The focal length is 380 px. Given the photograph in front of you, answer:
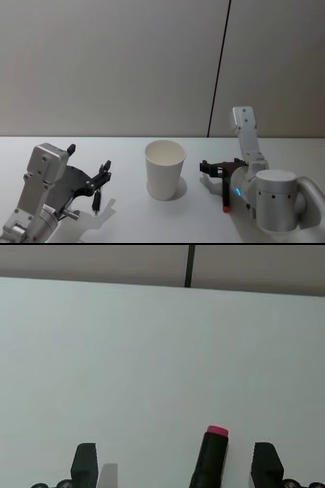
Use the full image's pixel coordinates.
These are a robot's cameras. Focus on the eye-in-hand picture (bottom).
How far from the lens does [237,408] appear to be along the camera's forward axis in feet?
0.76

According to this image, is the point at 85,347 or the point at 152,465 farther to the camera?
the point at 85,347

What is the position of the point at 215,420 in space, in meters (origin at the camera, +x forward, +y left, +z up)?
(0.227, -0.032, -0.033)

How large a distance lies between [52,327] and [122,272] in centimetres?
6.9

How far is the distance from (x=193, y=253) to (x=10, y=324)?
14.2 centimetres

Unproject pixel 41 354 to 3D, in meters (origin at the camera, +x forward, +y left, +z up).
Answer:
(0.254, 0.082, 0.008)

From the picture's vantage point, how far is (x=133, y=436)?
0.718 ft

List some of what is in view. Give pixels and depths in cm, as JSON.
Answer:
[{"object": "pen", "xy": [205, 471], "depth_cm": 19.5}]

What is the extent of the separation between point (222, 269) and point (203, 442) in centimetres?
13.8

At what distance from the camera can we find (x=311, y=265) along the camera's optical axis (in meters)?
0.28

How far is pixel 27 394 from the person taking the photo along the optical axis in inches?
9.22

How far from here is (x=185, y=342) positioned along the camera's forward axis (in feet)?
0.86

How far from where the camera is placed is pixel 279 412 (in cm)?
23.1

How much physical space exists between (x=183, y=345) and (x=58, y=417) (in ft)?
0.32

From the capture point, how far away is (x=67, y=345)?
0.26 m

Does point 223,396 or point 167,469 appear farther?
point 223,396

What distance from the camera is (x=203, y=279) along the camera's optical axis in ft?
0.96

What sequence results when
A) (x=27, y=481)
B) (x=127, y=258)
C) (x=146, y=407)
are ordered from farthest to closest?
(x=127, y=258) → (x=146, y=407) → (x=27, y=481)
